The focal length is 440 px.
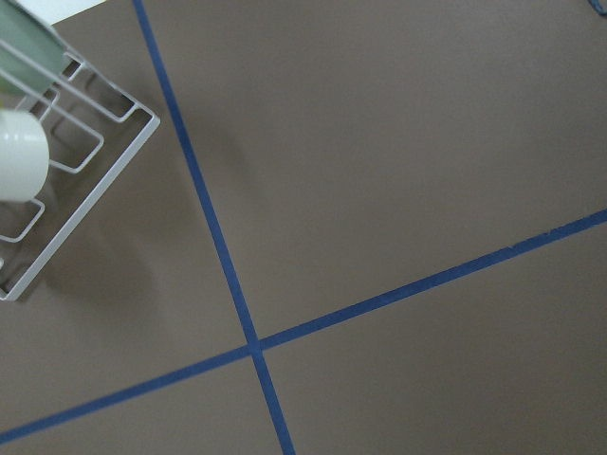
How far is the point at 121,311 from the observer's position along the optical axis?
0.396m

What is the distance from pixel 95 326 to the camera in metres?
0.397

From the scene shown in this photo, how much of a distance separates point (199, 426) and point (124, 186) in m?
0.227

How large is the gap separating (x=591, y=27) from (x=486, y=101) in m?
0.118

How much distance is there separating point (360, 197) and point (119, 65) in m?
0.277

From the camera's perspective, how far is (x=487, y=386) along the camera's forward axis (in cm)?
35.1

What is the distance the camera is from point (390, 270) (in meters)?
0.376

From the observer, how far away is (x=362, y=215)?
38.7cm

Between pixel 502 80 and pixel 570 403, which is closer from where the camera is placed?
pixel 570 403

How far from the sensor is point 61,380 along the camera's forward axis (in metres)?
0.391

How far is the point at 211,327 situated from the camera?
0.385 meters

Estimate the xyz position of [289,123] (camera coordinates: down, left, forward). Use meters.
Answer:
(-0.099, 0.013, 0.410)

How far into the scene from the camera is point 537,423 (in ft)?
1.124

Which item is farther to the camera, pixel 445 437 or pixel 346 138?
pixel 346 138

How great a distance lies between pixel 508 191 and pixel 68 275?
0.401 metres

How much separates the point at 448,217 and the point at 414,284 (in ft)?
0.213

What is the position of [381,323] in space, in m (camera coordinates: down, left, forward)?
(0.078, -0.065, 0.369)

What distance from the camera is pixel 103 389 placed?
0.386 metres

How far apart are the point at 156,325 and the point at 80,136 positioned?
0.200 m

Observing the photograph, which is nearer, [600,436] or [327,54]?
[600,436]

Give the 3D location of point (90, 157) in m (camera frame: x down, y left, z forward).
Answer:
(-0.069, 0.204, 0.421)
